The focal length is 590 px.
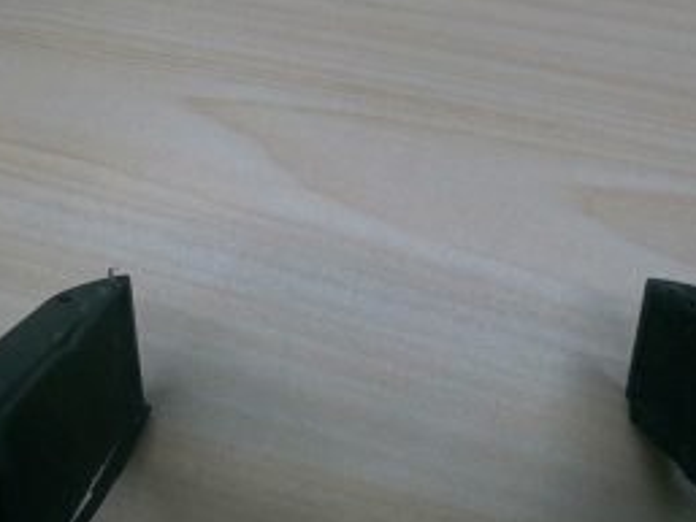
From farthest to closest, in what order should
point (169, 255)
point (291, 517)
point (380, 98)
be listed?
point (380, 98), point (169, 255), point (291, 517)

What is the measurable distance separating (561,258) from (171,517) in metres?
0.083

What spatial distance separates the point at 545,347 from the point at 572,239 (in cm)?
2.4

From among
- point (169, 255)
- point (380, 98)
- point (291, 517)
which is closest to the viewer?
point (291, 517)

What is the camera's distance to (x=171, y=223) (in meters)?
0.117

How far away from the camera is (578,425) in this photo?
9.9 centimetres

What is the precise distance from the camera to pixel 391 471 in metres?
0.095

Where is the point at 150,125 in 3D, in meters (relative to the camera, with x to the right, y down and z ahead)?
(-0.044, -0.030, 0.129)

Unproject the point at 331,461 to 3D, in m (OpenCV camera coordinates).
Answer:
(-0.003, 0.033, 0.095)

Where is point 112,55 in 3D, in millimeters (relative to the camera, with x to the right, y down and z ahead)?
(-57, -50, 140)

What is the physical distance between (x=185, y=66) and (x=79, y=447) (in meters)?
0.098

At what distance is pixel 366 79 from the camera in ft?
0.450

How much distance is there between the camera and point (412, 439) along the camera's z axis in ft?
0.319

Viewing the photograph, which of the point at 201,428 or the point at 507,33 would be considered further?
the point at 507,33

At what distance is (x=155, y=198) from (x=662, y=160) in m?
0.107

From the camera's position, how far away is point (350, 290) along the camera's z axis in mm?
110

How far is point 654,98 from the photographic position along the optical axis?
0.136 meters

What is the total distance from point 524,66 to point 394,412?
0.089m

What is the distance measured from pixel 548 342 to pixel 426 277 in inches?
0.97

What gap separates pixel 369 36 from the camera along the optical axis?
14.4 cm

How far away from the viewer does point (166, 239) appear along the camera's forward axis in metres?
0.115

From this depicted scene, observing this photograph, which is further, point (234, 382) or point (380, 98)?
point (380, 98)
